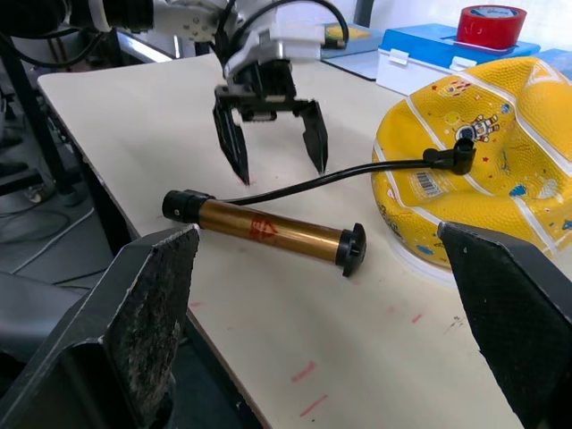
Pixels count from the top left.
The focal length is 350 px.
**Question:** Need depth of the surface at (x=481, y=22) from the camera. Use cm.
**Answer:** 55.8cm

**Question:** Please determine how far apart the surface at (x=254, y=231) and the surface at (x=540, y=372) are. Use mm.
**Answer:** 265mm

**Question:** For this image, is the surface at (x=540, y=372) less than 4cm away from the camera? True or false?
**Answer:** False

